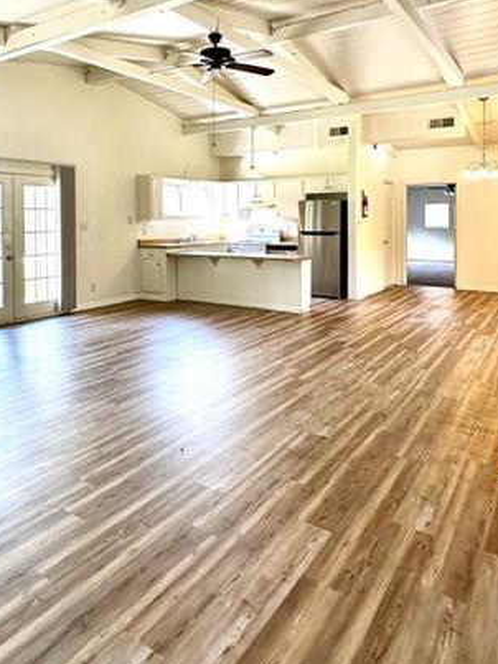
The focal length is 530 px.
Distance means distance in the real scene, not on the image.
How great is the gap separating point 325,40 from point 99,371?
4668 millimetres

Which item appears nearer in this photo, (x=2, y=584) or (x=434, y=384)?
(x=2, y=584)

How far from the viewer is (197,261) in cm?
862

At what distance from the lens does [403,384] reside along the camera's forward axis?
4.74 metres

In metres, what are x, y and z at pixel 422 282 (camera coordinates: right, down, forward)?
(3.60, -1.18, 11.52)

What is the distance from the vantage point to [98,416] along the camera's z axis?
3.89 meters

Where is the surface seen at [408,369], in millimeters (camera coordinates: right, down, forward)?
(1423, 272, 5170)

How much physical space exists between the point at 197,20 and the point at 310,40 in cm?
206

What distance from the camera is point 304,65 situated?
6.28 metres

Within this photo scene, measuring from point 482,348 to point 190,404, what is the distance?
3464 mm

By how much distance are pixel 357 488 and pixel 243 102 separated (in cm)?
691

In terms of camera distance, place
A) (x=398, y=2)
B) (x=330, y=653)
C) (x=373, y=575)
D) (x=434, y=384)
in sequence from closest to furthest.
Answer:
(x=330, y=653)
(x=373, y=575)
(x=398, y=2)
(x=434, y=384)

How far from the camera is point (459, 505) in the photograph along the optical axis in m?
2.96

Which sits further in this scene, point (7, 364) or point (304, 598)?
point (7, 364)

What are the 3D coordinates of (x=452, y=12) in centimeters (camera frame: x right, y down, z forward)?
(205, -322, 497)

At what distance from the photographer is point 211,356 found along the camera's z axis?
18.0 ft

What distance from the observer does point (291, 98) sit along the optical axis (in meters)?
8.05

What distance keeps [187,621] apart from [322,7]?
519 centimetres

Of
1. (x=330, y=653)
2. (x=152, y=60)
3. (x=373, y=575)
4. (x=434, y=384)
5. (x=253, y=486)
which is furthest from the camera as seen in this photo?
(x=152, y=60)

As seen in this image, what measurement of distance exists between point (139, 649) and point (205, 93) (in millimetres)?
7205

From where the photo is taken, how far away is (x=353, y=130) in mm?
8352

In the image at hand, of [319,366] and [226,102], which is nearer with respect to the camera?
[319,366]

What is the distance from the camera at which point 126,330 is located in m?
6.61
